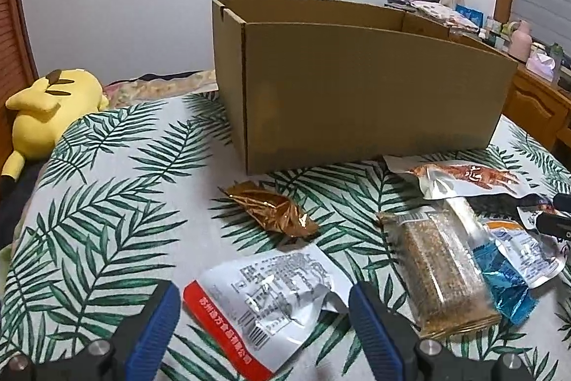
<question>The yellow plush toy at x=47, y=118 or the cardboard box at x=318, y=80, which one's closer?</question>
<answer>The cardboard box</answer>
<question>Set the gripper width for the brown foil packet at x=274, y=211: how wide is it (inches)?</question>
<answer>1.0 in</answer>
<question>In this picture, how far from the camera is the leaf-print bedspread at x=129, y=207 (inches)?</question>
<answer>8.7 in</answer>
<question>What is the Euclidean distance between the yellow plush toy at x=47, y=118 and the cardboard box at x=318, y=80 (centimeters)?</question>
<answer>75.3 cm</answer>
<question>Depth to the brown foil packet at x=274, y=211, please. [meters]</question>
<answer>0.201 m</answer>
